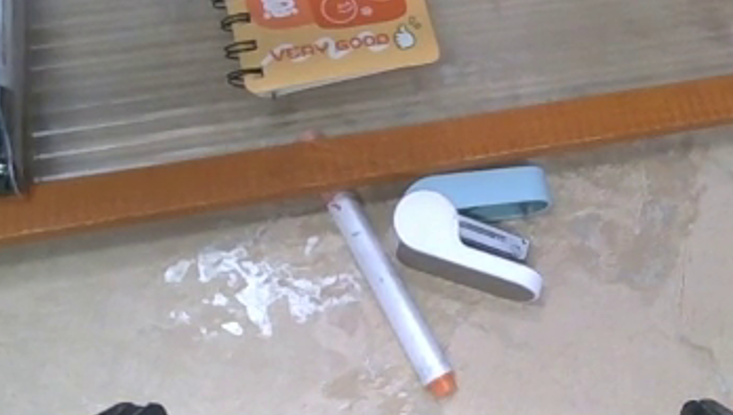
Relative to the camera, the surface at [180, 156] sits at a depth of 0.374 metres.
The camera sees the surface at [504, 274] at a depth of 0.354 metres.
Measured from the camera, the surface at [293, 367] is 0.365 metres away.
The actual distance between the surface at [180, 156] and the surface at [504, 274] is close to 0.138 metres.
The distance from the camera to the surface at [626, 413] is 0.363 metres.
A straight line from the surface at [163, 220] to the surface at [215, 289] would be 0.036 metres long.
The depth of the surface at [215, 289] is 0.375 metres.
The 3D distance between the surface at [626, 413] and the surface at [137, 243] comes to 0.213 metres.
